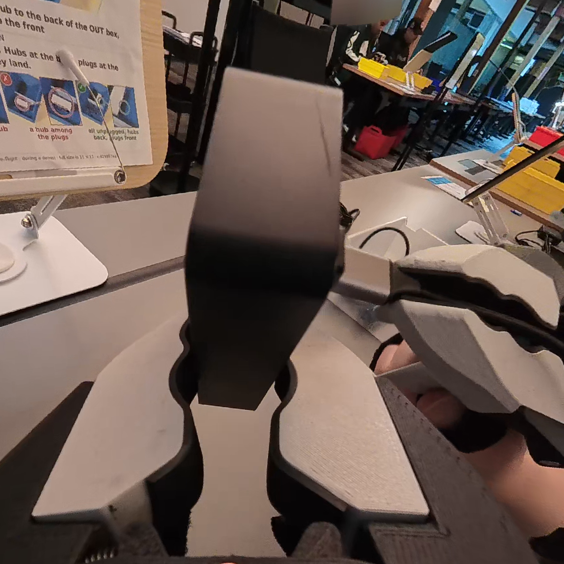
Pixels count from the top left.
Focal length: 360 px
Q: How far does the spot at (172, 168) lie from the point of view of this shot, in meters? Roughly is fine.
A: ~2.46 m
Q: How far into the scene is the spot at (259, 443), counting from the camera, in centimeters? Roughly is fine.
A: ~32 cm
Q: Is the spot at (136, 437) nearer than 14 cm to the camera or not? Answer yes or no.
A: yes
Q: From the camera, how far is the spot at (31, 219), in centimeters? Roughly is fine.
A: ~40 cm
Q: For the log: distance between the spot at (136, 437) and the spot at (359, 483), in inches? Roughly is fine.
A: ~2 in
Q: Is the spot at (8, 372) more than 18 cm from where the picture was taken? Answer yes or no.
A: yes
